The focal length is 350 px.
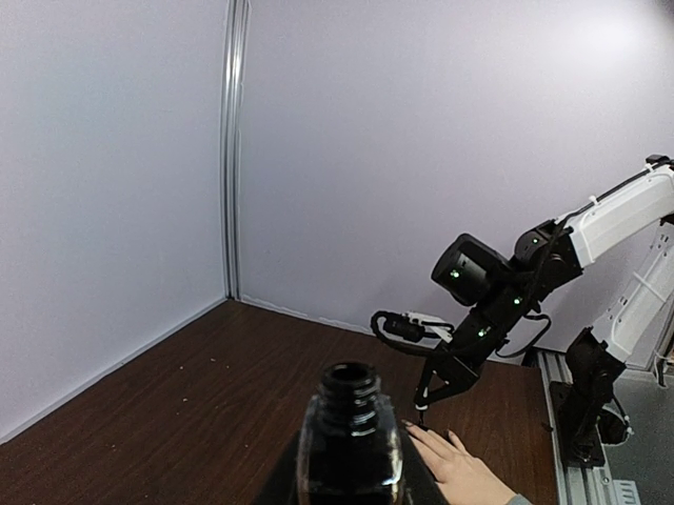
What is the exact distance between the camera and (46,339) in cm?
40.8

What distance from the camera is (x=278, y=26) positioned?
0.642 meters

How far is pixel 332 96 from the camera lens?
25.81 inches

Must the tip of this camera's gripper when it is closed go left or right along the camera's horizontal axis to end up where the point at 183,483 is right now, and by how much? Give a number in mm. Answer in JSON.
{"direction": "left", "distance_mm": 193}

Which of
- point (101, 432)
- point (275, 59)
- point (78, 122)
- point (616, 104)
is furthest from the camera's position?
point (275, 59)

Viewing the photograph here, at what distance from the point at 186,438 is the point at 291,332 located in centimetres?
32.5

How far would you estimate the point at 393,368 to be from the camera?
0.597 m

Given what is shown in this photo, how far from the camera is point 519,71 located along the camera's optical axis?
1.727ft

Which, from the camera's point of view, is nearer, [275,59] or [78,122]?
[78,122]

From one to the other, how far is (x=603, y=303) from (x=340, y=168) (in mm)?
605

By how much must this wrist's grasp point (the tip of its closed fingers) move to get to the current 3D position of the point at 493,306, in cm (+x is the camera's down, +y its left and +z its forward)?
(-0.2, -17.3, 30.0)

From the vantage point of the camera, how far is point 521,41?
505mm

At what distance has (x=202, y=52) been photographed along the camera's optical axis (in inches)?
24.01

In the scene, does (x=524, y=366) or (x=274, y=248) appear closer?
(x=524, y=366)

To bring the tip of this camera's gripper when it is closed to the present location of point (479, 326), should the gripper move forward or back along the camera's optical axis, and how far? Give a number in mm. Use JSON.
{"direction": "forward", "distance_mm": 307}

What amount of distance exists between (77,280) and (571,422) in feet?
2.642

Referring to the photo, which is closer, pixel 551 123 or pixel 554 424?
pixel 554 424

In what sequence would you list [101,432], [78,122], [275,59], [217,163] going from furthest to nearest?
[217,163] > [275,59] > [78,122] > [101,432]

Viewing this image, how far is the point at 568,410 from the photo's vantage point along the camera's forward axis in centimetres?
43.8

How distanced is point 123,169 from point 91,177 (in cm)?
6.9

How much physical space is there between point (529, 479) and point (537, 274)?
26.9cm

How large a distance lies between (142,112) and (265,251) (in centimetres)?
41.7

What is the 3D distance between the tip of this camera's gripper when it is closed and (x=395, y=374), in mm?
515

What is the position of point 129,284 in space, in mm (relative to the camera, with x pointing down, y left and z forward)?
(39, 399, 569)

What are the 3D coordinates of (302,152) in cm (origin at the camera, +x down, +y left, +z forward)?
(-23.3, 9.0, 71.1)

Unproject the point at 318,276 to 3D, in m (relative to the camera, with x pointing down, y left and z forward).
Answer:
(0.028, 0.060, 0.783)

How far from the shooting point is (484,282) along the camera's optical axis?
1.270 feet
